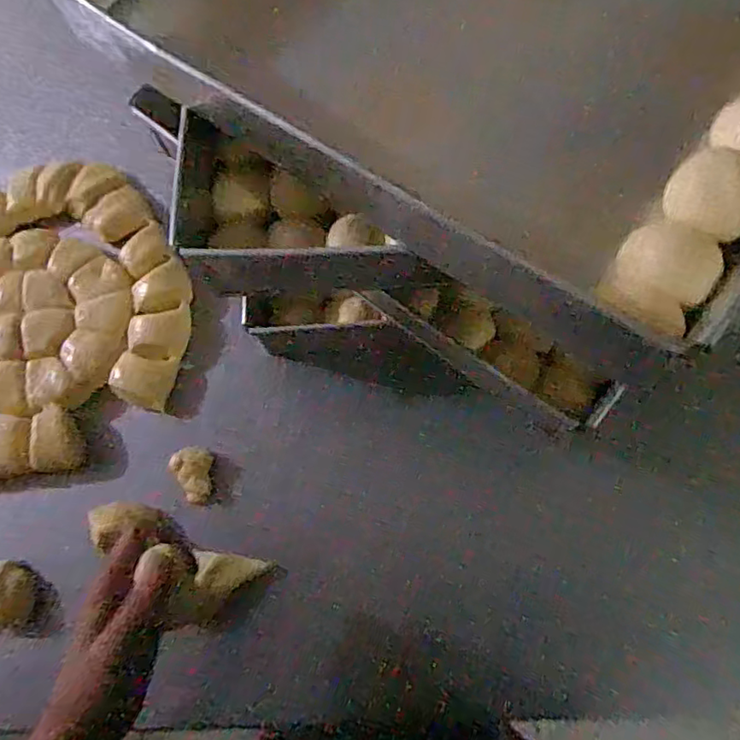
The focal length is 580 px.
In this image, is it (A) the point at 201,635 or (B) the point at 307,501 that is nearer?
(A) the point at 201,635

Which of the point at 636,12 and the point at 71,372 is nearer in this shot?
the point at 71,372

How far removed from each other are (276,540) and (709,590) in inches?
11.87

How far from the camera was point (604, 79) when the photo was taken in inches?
22.97

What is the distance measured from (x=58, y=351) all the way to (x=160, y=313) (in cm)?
9.5

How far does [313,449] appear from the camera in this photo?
0.483 meters

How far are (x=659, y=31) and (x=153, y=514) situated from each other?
631 millimetres

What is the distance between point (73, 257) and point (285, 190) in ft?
0.896

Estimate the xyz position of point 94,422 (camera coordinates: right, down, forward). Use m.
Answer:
(-0.237, 0.045, 0.502)

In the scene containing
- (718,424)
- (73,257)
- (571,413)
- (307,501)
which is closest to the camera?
(718,424)

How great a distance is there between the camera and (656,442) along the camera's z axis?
369mm

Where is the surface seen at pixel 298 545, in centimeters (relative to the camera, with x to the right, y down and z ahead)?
(-5.7, 14.0, 46.5)

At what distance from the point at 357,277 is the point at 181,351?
0.172m

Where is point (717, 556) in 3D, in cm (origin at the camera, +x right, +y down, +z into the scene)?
(20.1, 10.8, 33.8)

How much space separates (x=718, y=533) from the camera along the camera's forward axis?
13.41 inches

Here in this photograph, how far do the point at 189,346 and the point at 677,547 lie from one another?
40.5cm

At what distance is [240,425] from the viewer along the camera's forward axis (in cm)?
49.9

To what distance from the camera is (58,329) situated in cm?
51.9

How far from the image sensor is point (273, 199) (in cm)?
37.8

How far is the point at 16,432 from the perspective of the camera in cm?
49.3

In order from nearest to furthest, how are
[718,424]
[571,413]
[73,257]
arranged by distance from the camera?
[718,424]
[571,413]
[73,257]

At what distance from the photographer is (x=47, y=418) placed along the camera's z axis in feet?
1.609

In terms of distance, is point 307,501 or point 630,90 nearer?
point 307,501
